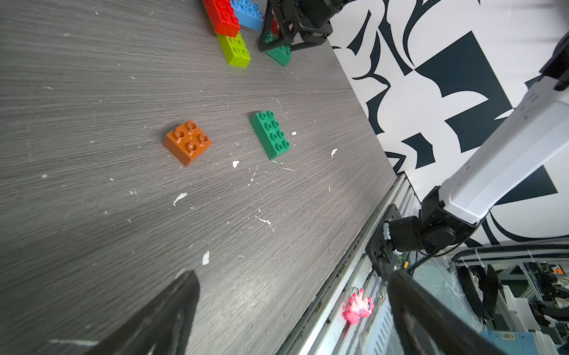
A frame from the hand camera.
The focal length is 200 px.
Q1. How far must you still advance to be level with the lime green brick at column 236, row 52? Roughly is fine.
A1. Close to 27 centimeters.

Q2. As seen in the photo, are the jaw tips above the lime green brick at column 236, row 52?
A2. No.

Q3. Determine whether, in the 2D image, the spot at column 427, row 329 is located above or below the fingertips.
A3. The spot at column 427, row 329 appears below the fingertips in the 2D image.

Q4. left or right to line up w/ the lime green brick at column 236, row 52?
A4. Left, as far as I can tell.

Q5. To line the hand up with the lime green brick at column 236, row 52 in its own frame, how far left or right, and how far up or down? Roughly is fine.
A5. You'd move 8 centimeters left and 10 centimeters up.

